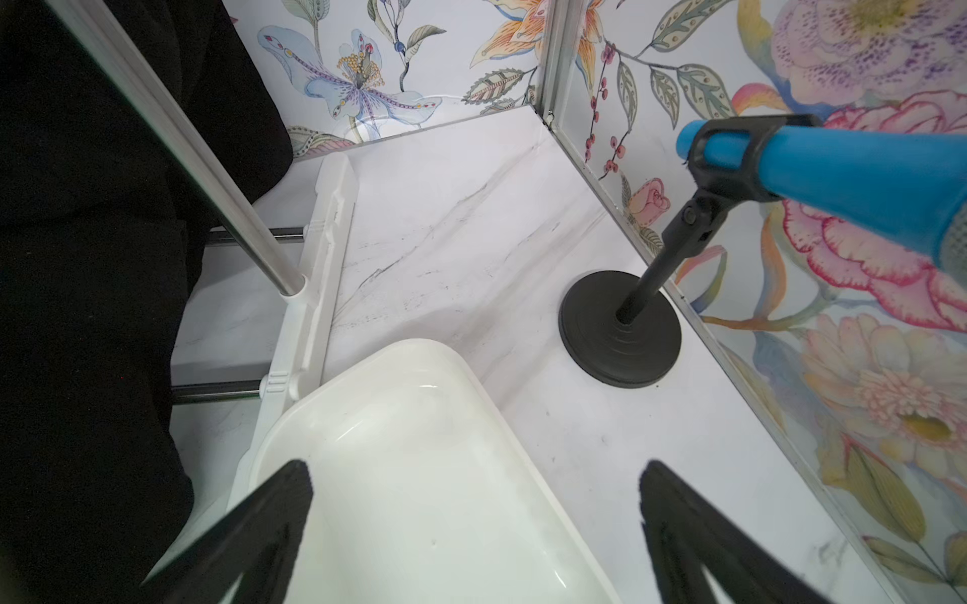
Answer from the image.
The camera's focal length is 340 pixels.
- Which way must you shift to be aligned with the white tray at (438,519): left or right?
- Left.
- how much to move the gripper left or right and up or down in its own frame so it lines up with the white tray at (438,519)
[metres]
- 0.027 metres to the left / 0.174 metres down.
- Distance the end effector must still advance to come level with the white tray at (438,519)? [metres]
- 0.096 metres.
